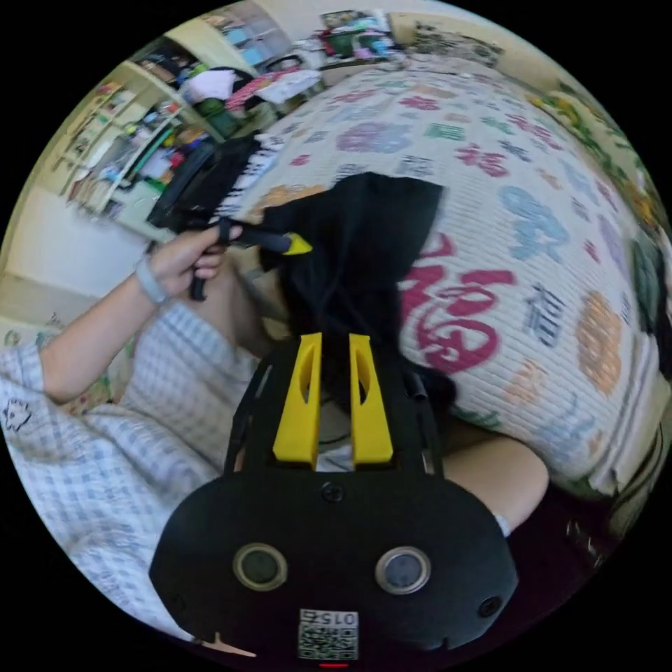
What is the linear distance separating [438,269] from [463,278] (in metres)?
0.028

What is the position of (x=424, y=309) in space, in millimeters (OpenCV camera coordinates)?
(86, -31, 181)

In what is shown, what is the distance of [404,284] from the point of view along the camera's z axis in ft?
0.620

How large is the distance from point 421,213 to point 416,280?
0.281ft

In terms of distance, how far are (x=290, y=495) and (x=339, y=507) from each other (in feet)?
0.044

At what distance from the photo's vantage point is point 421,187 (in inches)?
7.39

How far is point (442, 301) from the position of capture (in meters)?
0.174

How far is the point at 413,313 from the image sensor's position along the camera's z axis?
186 millimetres

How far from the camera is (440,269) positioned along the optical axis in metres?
0.177

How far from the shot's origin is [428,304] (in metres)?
0.180

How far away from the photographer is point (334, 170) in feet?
0.783

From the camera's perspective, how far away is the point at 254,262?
0.254 metres

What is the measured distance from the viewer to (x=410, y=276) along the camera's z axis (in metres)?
0.188

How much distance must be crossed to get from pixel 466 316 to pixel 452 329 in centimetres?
1.9

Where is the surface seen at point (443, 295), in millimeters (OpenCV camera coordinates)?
(105, -44, 174)

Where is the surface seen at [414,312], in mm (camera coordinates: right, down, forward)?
(77, -27, 185)
